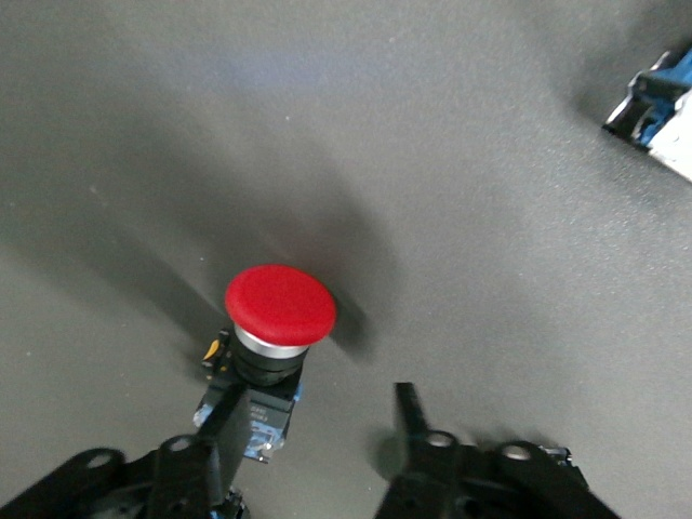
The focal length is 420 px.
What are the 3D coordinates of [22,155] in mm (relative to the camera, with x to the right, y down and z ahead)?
(-118, -39, 150)

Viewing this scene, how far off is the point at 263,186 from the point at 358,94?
0.05 meters

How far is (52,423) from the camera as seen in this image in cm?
21.7

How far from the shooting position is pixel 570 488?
93 millimetres

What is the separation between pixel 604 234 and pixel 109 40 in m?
0.18

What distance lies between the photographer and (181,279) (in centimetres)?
17.0

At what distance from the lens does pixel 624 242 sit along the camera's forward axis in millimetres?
147

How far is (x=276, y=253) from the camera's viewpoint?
16.1cm

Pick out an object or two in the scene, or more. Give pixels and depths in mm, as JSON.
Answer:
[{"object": "red-capped button", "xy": [270, 341], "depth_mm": 136}]

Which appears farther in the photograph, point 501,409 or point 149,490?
point 501,409

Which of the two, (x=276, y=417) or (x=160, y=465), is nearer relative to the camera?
(x=160, y=465)

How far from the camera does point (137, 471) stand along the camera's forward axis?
0.11 m

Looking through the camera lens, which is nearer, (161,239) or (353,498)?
(161,239)

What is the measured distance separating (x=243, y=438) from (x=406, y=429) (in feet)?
0.20

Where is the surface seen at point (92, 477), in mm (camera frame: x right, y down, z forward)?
(-62, 51, 100)

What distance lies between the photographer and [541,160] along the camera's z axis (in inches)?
5.40

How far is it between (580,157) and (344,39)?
8.4 centimetres

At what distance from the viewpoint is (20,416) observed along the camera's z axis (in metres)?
0.22
